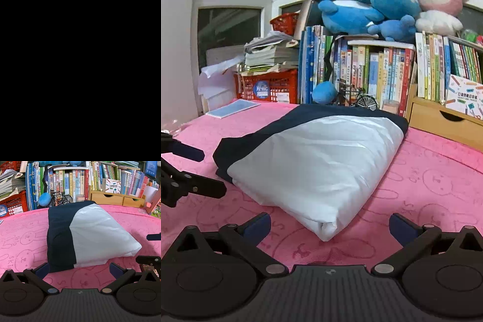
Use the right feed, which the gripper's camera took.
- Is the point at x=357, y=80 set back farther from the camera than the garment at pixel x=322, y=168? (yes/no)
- yes
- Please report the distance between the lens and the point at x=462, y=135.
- 39.2 cm
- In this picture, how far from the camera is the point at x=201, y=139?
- 42.7 cm
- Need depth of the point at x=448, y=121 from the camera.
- 40.3 cm
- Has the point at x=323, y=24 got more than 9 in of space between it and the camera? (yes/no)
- yes
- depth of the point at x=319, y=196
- 18.6 cm
